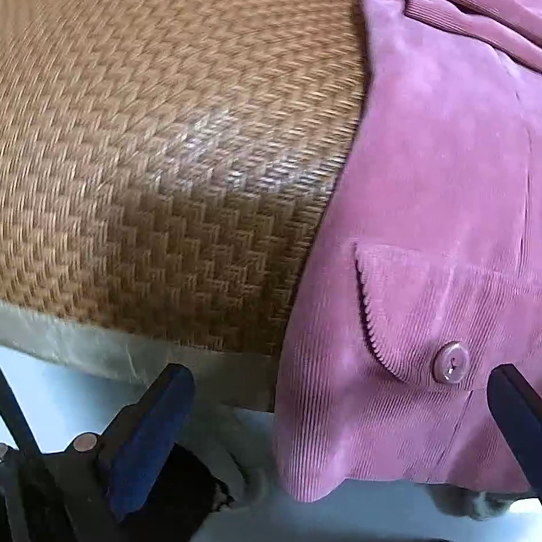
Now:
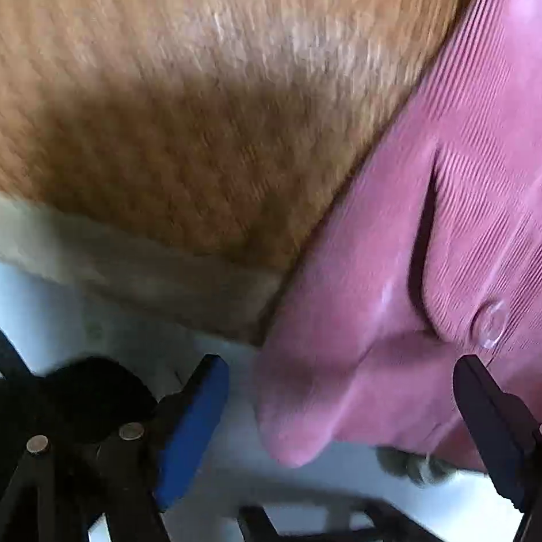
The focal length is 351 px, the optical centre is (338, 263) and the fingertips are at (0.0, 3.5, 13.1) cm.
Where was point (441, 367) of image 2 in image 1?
[423, 405]
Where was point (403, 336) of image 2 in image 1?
[379, 387]
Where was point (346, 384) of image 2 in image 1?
[337, 429]
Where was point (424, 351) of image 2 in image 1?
[401, 395]
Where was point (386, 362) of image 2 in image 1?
[373, 407]
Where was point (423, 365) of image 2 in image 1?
[406, 405]
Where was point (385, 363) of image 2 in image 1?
[372, 408]
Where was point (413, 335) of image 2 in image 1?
[387, 384]
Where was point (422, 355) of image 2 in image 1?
[400, 398]
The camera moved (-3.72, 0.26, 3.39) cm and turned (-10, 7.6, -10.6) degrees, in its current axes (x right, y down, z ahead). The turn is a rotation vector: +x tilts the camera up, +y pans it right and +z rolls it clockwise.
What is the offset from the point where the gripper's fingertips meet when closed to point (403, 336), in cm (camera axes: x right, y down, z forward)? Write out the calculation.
Same point in image 1: (379, 387)
Lens distortion: small
With the camera's turn undone = (379, 387) rotated by (10, -7.6, 10.6) degrees = (315, 322)
Disparity in x = 315 - 403 = -88 px
Pixels from centre = 315 - 338 = -23 px
Depth = (focal length · move right - pixels from centre · move ahead) / disparity = (351 · (-3.72) - (-23) · 3.39) / (-88) = (-1305.72 - (-77.97)) / (-88) = -1227.75 / (-88) = 14.0 cm
Right of the camera = (x - centre x) · depth / focal length = (403 - 338) · 14.0 / 351 = 2.6 cm
Down from the camera = (y - centre y) · depth / focal length = (336 - 263) · 14.0 / 351 = 2.9 cm
From the fingertips = (right, down, depth) - fingertips = (2.6, 2.9, 14.0) - (0.0, 3.5, 13.1) = (2.6, -0.6, 0.9) cm
Between the fingers? maybe
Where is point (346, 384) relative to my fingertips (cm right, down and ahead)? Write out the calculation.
Same point in image 1: (337, 429)
Lens distortion: large, but it has little effect on this depth
With the camera's turn undone = (337, 429) rotated by (10, -7.6, 10.6) degrees = (268, 354)
Disparity in x = 268 - 346 = -78 px
Pixels from centre = 268 - 338 = -70 px
Depth = (focal length · move right - pixels from centre · move ahead) / disparity = (351 · (-3.72) - (-70) · 3.39) / (-78) = (-1305.72 - (-237.3)) / (-78) = -1068.42 / (-78) = 13.7 cm
Right of the camera ≈ 0.3 cm
Down from the camera ≈ 4.9 cm
From the fingertips = (right, down, depth) - fingertips = (0.3, 4.9, 13.7) - (0.0, 3.5, 13.1) = (0.3, 1.4, 0.6) cm
Between the fingers? maybe
